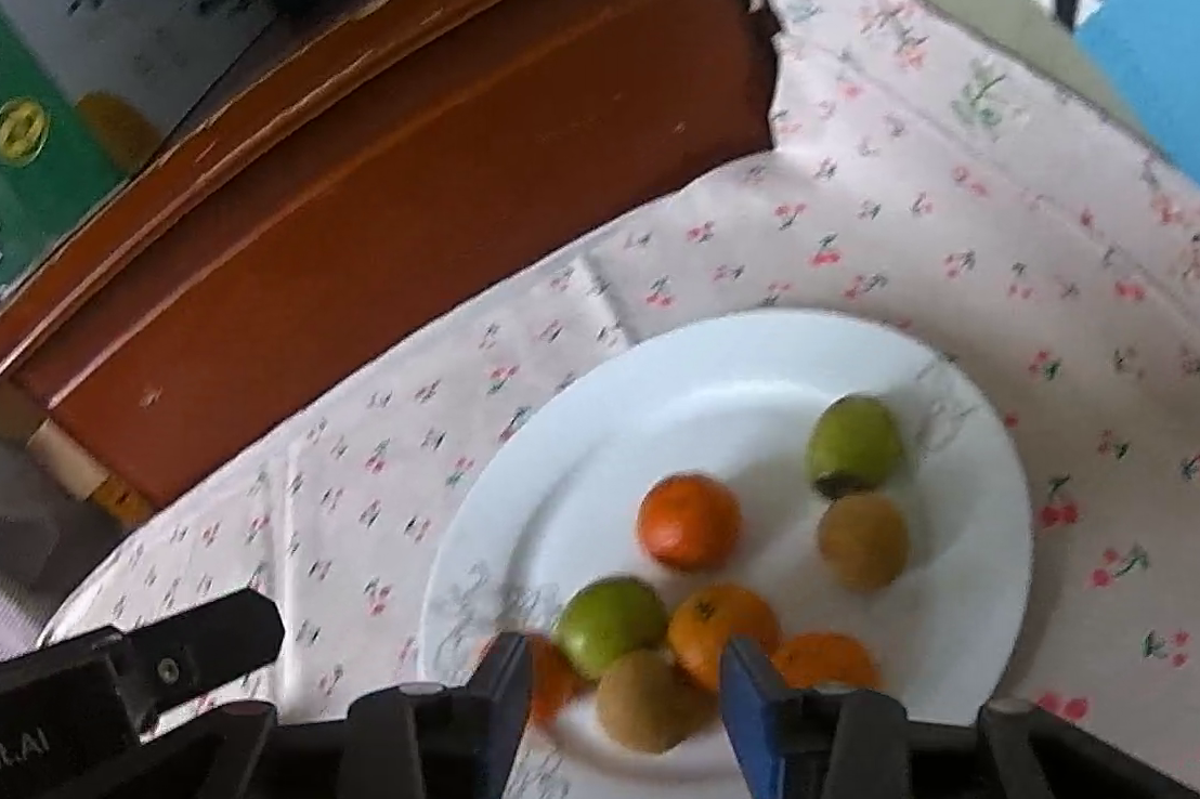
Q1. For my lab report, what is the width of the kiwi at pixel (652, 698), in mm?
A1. 29

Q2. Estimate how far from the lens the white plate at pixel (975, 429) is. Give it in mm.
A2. 229

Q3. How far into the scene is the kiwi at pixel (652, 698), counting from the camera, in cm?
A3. 21

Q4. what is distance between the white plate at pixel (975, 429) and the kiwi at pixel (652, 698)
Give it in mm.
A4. 125

